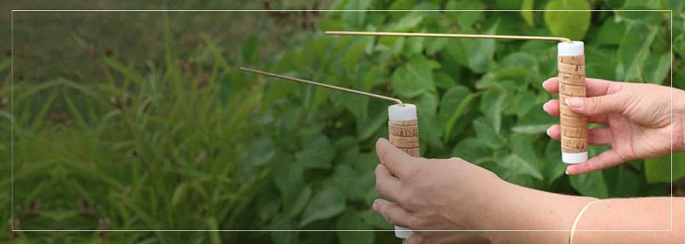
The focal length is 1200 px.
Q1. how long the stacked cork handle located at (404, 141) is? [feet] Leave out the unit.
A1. 0.4

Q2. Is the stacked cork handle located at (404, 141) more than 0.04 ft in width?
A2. yes

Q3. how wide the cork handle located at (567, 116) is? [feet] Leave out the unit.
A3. 0.1

